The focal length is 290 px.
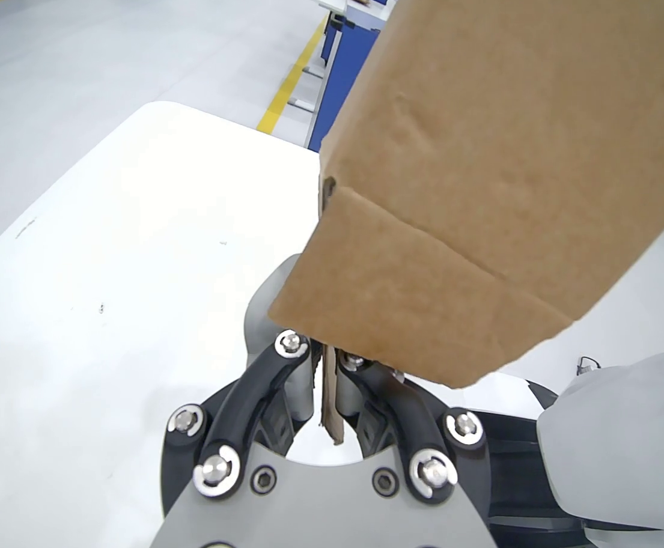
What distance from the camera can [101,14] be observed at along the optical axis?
203.0 cm

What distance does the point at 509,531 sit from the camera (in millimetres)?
658

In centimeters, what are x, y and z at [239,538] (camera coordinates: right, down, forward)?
(-1.7, 4.9, 4.9)

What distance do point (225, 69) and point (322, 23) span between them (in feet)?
7.939

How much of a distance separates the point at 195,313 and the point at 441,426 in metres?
0.311

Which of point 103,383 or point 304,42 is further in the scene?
point 304,42

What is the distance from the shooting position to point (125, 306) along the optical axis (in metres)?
0.299

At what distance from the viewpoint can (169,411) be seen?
260 millimetres

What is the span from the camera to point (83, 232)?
329 mm

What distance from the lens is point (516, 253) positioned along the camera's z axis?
6.8 cm

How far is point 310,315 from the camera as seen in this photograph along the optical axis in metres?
0.077

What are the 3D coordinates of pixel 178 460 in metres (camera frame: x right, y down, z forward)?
(-0.036, 0.044, 0.063)

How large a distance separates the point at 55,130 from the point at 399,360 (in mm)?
1922

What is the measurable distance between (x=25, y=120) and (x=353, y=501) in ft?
6.693

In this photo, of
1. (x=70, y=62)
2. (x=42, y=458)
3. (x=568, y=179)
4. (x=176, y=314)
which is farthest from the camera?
(x=70, y=62)

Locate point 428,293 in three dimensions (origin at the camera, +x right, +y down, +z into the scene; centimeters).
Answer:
(2.4, 0.5, 7.3)

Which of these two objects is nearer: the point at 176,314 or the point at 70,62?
the point at 176,314

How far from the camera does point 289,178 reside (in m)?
0.517

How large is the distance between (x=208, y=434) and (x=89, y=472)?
25.9cm

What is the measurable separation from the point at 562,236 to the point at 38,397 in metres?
0.373

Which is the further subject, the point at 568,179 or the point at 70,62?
the point at 70,62

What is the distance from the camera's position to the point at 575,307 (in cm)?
7.5

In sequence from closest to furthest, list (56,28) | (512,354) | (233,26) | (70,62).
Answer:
(512,354) < (70,62) < (56,28) < (233,26)
